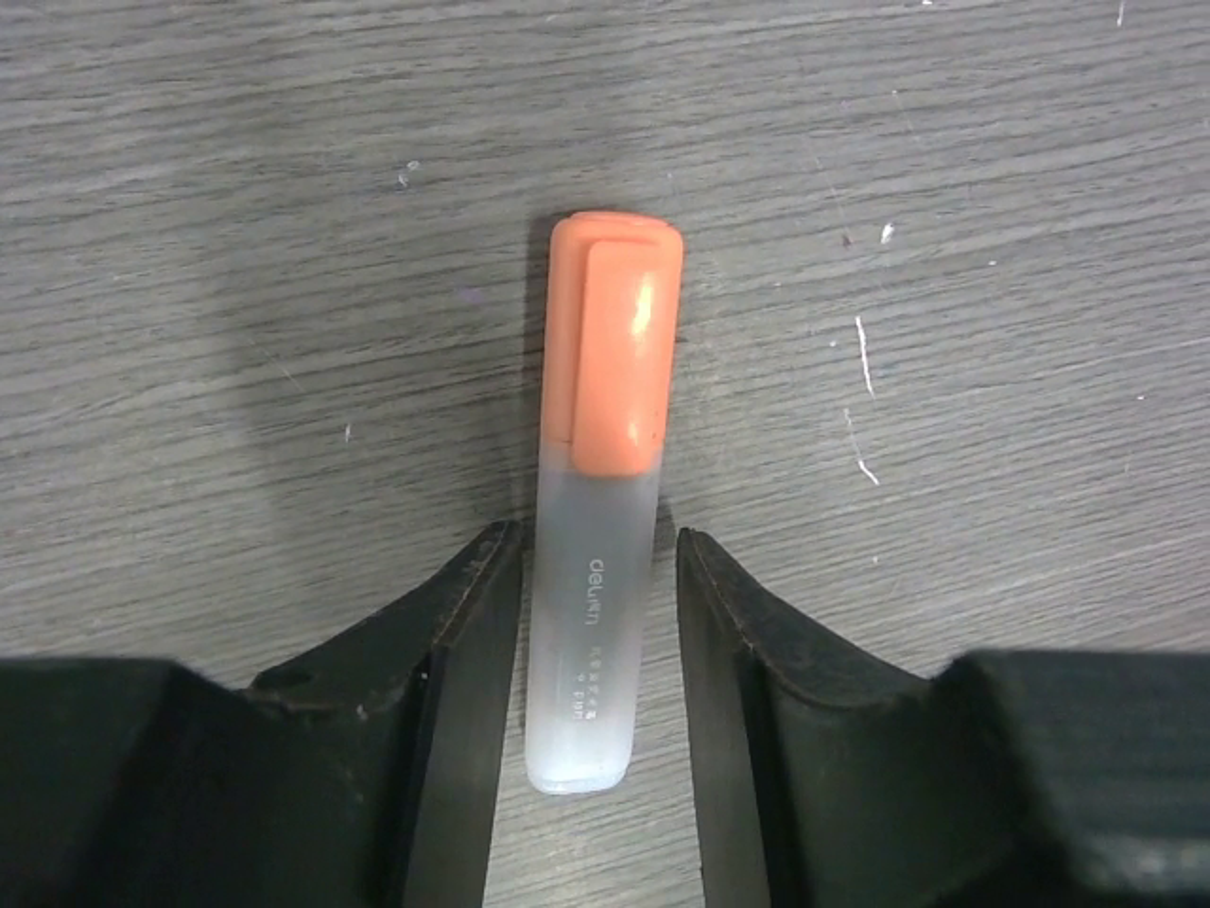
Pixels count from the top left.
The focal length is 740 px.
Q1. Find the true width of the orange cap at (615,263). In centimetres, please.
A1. 2.2

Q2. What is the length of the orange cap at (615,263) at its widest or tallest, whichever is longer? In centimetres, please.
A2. 4.6

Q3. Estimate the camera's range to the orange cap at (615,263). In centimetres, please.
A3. 12.4

